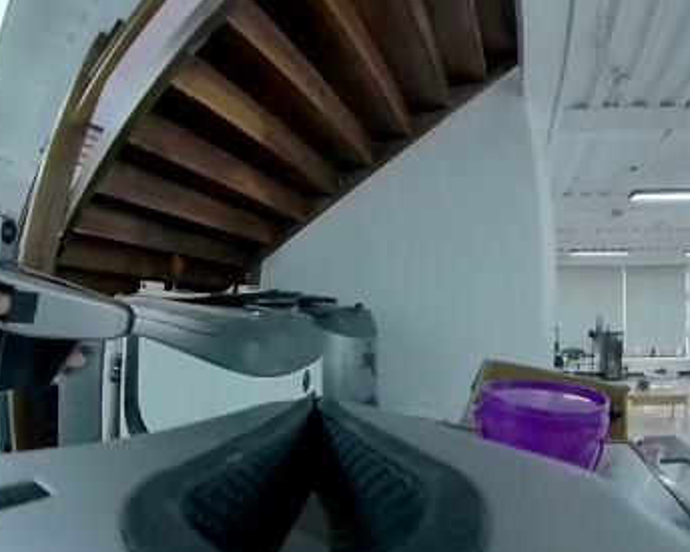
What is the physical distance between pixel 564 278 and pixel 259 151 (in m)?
5.882

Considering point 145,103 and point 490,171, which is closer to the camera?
point 145,103

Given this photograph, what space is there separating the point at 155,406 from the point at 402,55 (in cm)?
160.4

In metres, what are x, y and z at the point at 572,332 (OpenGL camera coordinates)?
(4.200, -1.096, -4.894)

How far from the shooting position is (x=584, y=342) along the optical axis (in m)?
4.802

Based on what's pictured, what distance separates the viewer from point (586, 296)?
4882 millimetres

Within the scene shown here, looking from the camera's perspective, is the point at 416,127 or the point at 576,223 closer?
the point at 416,127

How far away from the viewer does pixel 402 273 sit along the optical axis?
1.711m

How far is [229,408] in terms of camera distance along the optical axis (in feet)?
1.778

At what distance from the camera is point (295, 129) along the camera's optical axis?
1389 mm

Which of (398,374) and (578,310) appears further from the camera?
(578,310)

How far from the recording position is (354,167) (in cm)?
180.2

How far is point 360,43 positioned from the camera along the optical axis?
102.1 cm

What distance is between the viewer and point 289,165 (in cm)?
148.9

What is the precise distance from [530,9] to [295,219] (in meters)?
1.717

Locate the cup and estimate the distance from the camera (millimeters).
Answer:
(540, 424), 287 millimeters

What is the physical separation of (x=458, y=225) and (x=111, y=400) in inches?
64.74

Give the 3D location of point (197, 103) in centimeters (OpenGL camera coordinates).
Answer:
(-54.1, 63.1, -93.2)
